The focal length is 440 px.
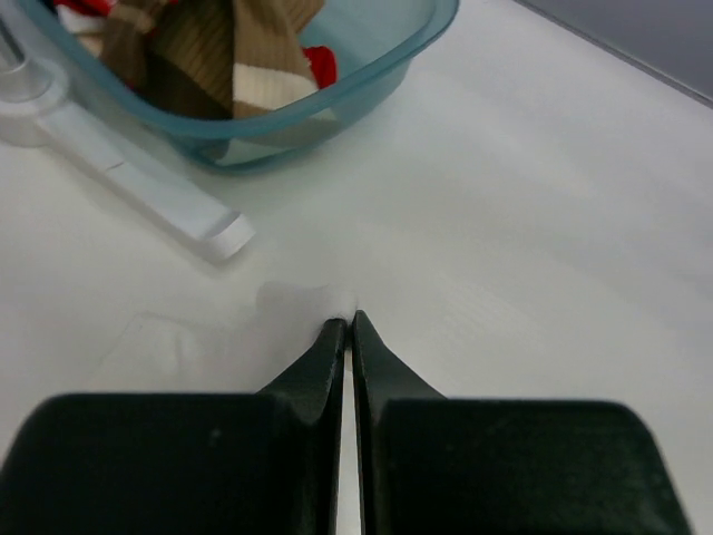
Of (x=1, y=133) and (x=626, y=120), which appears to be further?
(x=626, y=120)

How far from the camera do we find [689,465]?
0.826ft

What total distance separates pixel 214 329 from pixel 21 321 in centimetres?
10.0

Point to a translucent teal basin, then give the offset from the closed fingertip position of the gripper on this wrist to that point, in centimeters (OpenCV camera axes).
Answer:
(368, 84), offset (0.9, -12.4, 10.0)

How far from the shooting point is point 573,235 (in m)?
0.326

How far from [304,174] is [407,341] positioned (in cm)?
13.9

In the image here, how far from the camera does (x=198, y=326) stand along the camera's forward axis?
24.5 cm

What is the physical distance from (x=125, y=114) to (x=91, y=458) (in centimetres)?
32.3

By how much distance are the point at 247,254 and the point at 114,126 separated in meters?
0.130

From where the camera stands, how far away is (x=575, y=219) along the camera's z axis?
335mm

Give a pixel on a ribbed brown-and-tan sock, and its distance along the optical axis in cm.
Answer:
(240, 57), 26.3 cm

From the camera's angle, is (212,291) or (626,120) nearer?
(212,291)

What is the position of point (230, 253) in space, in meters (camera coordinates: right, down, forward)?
(-0.073, -0.009, 0.249)

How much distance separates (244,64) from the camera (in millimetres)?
265

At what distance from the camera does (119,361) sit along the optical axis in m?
0.228

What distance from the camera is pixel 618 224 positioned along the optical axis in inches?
13.39

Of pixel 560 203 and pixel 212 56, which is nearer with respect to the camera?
pixel 212 56

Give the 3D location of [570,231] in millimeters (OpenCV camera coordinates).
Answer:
(161, -29, 328)

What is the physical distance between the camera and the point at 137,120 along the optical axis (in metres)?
0.295
